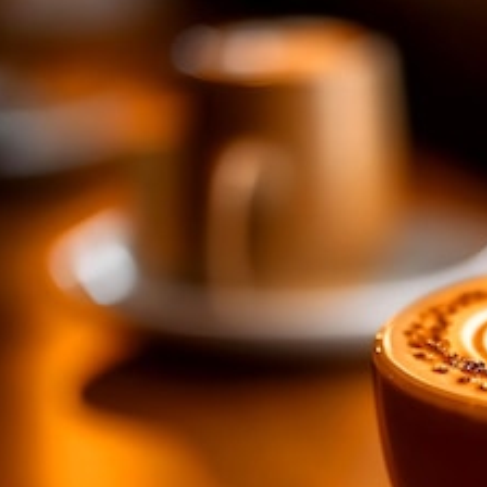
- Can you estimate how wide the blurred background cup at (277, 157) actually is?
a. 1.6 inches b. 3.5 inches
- b
